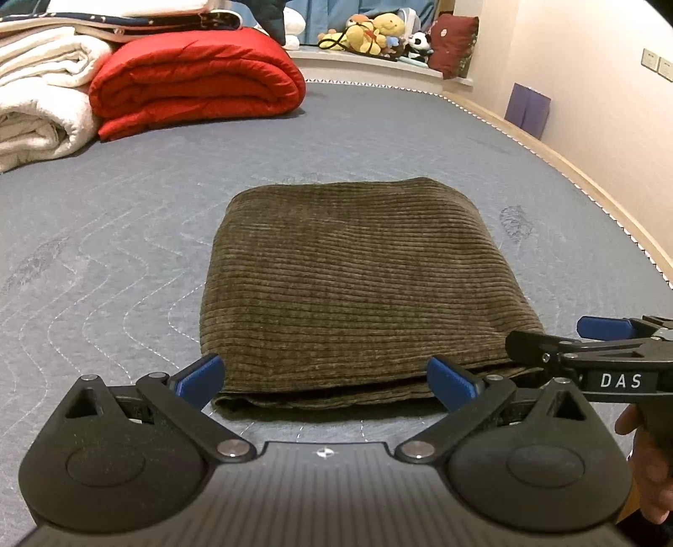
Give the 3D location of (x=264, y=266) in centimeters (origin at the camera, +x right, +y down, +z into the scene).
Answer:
(-5.3, -1.3, 25.7)

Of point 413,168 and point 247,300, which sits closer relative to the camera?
point 247,300

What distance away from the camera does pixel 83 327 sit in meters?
0.26

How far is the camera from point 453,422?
0.07 meters

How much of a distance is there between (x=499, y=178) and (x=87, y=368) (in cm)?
83.1

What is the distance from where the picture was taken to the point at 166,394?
7.9 cm

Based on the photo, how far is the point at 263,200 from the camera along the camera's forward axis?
335 millimetres

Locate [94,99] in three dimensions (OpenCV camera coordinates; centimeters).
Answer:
(-59.7, -46.8, 53.1)

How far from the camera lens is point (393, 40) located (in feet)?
3.92

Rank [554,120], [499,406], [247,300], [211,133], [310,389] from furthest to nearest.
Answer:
[554,120] → [211,133] → [247,300] → [310,389] → [499,406]

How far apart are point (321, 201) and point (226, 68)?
54.8 cm

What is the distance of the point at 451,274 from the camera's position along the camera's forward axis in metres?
0.27

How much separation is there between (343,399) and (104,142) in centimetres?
87.9

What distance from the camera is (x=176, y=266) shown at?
33.9 cm

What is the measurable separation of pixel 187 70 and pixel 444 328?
0.77m

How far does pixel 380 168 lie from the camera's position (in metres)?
0.57

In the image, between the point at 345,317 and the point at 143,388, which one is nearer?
the point at 143,388
